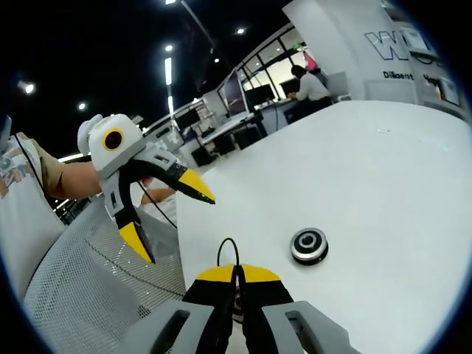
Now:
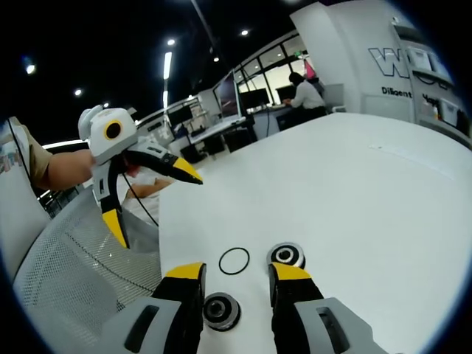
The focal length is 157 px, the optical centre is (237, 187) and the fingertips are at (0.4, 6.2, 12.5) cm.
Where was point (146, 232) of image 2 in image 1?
[165, 232]
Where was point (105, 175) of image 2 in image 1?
[116, 187]
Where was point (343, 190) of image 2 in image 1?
[356, 175]
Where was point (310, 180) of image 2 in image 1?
[323, 168]
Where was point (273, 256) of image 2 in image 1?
[296, 242]
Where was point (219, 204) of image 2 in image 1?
[236, 201]
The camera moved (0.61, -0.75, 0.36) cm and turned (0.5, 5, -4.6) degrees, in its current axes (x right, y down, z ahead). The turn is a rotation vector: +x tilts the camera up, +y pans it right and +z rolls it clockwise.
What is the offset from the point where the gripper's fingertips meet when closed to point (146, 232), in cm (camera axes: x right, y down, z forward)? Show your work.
Same point in image 1: (165, 232)
Lens distortion: too large to triangulate
Estimated depth ≈ 28.9 cm
Right of the camera ≈ -20.0 cm
Down from the camera ≈ 9.9 cm
From the fingertips = (right, down, depth) - fingertips = (-20.0, 9.9, 28.9) - (0.4, 6.2, 12.5) = (-20.4, 3.7, 16.4) cm
If I closed now, would that point be between the fingertips? no
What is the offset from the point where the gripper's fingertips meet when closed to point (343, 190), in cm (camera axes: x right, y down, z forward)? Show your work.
Same point in image 1: (356, 175)
Lens distortion: too large to triangulate
Estimated depth ≈ 23.1 cm
Right of the camera ≈ 18.6 cm
Down from the camera ≈ 0.6 cm
From the fingertips = (right, down, depth) - fingertips = (18.6, 0.6, 23.1) - (0.4, 6.2, 12.5) = (18.2, -5.6, 10.6) cm
If I closed now, would that point be between the fingertips? no
